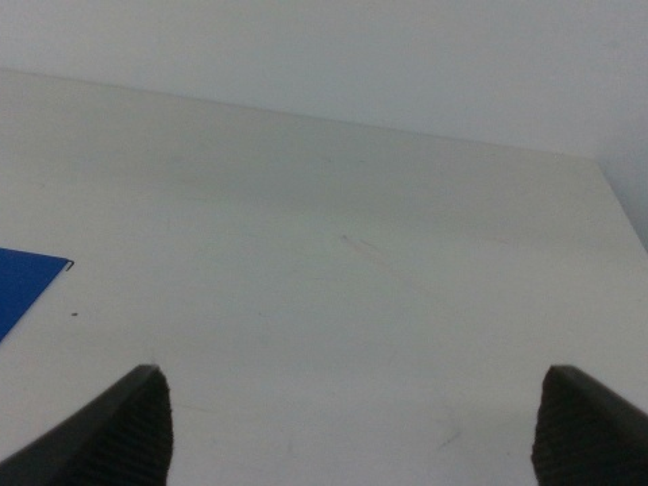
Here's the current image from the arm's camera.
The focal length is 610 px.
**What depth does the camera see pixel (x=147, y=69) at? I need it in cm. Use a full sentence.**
The camera sees pixel (x=147, y=69) at a depth of 61.7 centimeters.

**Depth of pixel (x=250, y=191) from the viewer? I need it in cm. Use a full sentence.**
Along the camera's viewing axis, pixel (x=250, y=191) is 48.8 centimeters out.

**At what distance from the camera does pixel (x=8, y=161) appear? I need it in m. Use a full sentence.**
Looking through the camera, pixel (x=8, y=161) is about 0.486 meters away.

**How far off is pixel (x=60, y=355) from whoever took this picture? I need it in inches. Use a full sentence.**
In this image, the depth of pixel (x=60, y=355) is roughly 12.3 inches.

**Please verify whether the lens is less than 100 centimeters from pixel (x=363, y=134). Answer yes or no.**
yes

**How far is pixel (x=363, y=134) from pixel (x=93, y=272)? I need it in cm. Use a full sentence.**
The 3D distance between pixel (x=363, y=134) and pixel (x=93, y=272) comes to 32.9 centimeters.

